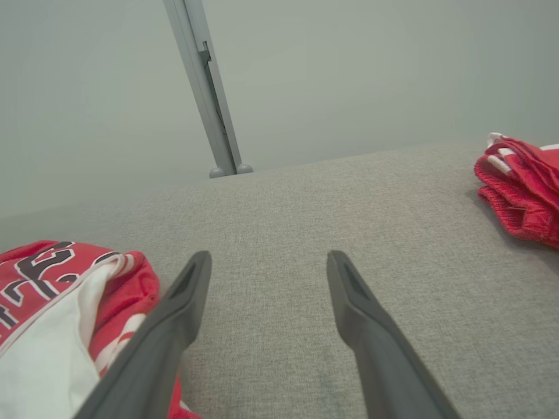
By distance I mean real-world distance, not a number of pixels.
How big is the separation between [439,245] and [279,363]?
144mm

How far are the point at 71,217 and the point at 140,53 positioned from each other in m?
0.394

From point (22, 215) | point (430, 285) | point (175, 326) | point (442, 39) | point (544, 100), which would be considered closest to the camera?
point (175, 326)

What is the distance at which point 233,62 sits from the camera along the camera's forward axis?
59.4cm

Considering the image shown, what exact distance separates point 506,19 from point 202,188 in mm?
644

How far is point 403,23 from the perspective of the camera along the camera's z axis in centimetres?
56.3

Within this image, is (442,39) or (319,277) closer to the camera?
(319,277)

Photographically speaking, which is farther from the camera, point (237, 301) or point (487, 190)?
point (487, 190)

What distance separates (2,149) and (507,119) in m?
1.202

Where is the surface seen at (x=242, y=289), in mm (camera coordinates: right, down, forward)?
(-27, 58, 202)

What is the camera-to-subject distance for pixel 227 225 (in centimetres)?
27.4

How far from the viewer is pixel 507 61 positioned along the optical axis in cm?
59.9

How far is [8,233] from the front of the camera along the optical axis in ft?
1.155

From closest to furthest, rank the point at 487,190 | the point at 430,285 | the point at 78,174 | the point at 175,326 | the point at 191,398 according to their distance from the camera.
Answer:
the point at 175,326
the point at 191,398
the point at 430,285
the point at 487,190
the point at 78,174

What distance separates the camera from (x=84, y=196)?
0.758 m

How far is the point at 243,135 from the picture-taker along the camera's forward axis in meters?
0.680

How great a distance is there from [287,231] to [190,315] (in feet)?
0.583

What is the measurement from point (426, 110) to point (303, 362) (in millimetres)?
656

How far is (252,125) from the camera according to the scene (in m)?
0.667

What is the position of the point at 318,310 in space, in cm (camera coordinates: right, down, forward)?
(2.5, 6.4, 17.9)

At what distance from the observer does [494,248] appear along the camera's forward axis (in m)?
0.206

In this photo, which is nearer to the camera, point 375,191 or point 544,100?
point 375,191

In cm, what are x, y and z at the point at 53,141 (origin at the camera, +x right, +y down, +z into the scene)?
(-54.9, -16.7, 67.0)
